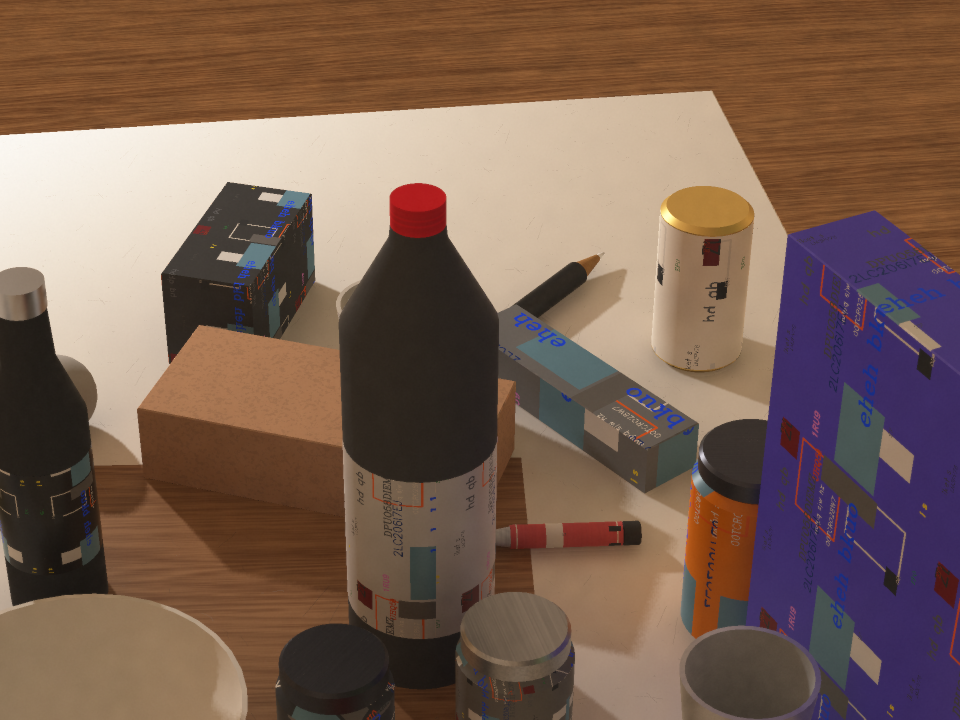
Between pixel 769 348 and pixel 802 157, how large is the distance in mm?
1668

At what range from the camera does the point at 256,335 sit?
1.45 m

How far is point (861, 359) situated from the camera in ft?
3.44

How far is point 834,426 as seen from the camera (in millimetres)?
1089

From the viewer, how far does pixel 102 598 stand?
1239mm

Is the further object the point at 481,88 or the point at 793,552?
the point at 481,88

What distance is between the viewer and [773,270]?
1.64 meters

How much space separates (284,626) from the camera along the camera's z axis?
4.243ft

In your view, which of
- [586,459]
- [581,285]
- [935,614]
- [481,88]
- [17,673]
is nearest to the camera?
[935,614]

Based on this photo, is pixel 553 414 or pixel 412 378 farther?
pixel 553 414

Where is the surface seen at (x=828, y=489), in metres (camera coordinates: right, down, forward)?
(0.184, 0.068, 1.110)

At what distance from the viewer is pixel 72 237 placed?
1670 millimetres

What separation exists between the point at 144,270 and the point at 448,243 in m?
0.56

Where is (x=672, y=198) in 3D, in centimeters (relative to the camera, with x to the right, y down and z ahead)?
(13.6, -11.4, 148.7)

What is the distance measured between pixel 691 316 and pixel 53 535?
489 millimetres

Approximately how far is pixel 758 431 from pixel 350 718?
31.9 cm

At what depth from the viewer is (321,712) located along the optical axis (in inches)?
41.97
